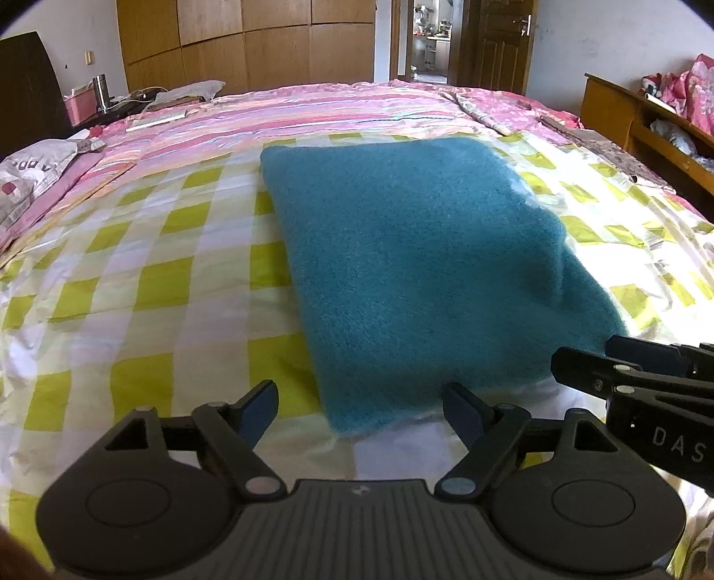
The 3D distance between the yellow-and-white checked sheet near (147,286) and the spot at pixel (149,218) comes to 5.6 inches.
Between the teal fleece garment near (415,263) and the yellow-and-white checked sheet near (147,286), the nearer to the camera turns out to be the teal fleece garment.
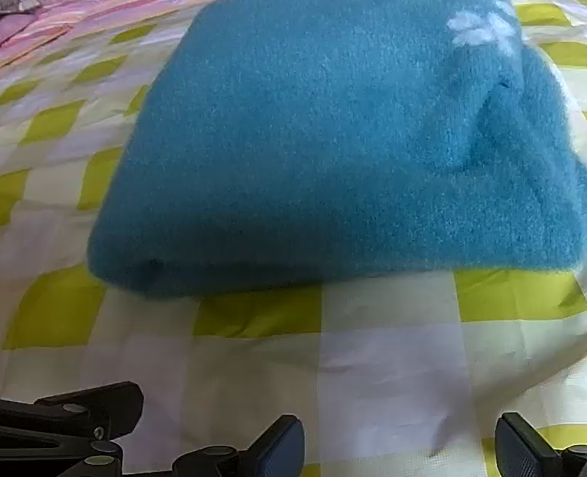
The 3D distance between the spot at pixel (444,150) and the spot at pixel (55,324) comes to 7.8 inches.
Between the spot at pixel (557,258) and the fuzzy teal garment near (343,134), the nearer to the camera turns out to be the spot at pixel (557,258).
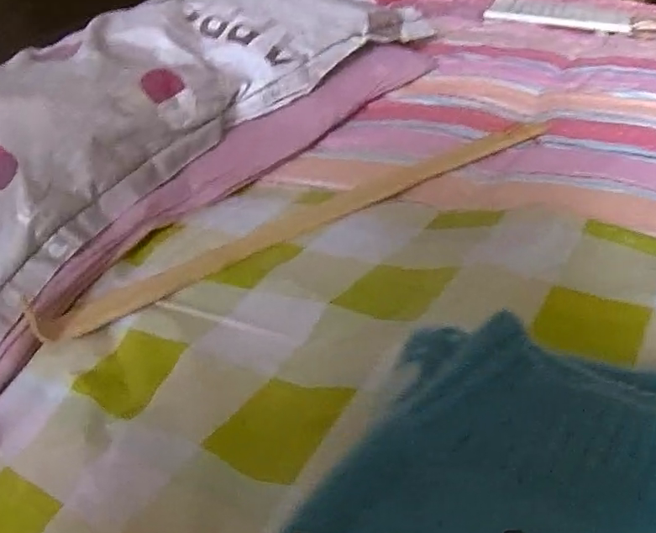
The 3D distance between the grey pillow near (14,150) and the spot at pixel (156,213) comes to 4.8 inches.
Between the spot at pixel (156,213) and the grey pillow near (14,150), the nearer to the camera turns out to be the grey pillow near (14,150).
